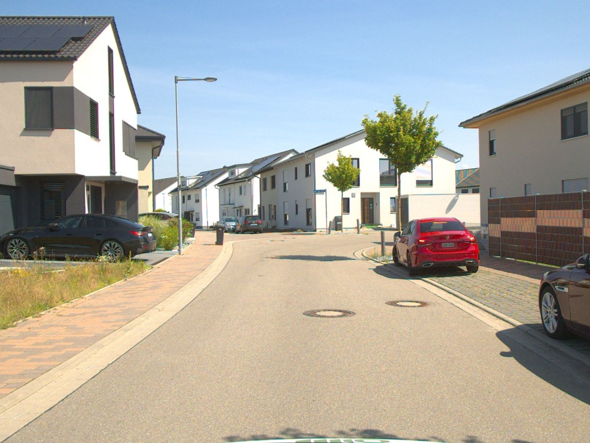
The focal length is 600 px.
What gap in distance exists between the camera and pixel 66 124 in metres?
20.1

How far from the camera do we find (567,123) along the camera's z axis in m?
23.5

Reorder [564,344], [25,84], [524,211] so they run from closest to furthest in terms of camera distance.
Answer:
[564,344]
[524,211]
[25,84]

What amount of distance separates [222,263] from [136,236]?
2823 mm

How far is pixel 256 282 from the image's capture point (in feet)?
45.9

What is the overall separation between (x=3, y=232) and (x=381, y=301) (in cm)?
1404

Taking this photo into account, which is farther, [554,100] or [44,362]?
[554,100]

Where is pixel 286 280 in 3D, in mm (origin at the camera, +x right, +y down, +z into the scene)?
(-199, 1365, 14457)

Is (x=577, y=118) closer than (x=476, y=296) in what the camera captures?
No

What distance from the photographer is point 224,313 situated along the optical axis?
31.5 feet

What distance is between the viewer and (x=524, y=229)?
17.4 meters

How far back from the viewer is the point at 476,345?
726 cm

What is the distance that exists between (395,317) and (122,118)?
2071cm

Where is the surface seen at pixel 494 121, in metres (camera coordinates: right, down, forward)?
(9.87, -4.69, 29.13)

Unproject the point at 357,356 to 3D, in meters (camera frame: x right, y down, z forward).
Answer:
(0.70, 1.44, 6.66)

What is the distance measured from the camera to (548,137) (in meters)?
24.7

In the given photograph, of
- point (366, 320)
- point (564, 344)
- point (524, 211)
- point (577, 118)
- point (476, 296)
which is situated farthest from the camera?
point (577, 118)

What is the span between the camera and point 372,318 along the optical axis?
9081 millimetres

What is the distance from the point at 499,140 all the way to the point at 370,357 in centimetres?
2441

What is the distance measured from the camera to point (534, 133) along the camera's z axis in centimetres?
2574

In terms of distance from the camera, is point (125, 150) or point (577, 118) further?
point (125, 150)

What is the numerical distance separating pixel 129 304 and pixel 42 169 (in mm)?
11661

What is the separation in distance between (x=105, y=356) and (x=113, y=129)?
20326 mm
